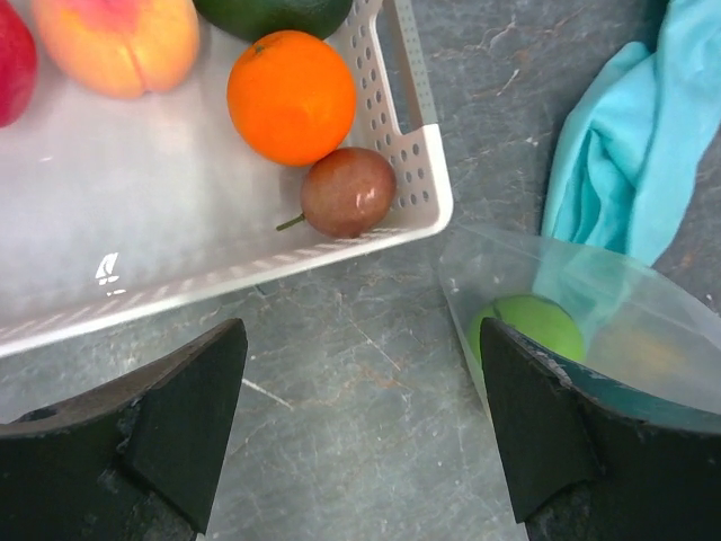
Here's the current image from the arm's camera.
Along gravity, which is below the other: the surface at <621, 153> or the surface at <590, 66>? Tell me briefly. Of the surface at <621, 153> and the surface at <590, 66>, the surface at <590, 66> is lower.
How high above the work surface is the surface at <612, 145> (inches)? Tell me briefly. The surface at <612, 145> is 1.2 inches above the work surface.
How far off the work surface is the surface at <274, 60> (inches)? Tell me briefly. The surface at <274, 60> is 2.9 inches above the work surface.
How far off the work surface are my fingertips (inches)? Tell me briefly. The tool tip's height over the work surface is 7.1 inches.
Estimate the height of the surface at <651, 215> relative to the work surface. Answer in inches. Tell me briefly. Measured up from the work surface, the surface at <651, 215> is at 1.1 inches.
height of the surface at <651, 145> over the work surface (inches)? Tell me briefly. Measured up from the work surface, the surface at <651, 145> is at 1.7 inches.
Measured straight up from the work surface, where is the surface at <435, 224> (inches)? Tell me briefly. The surface at <435, 224> is 3.3 inches above the work surface.
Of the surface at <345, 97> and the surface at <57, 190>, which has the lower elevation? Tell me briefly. The one that's lower is the surface at <57, 190>.
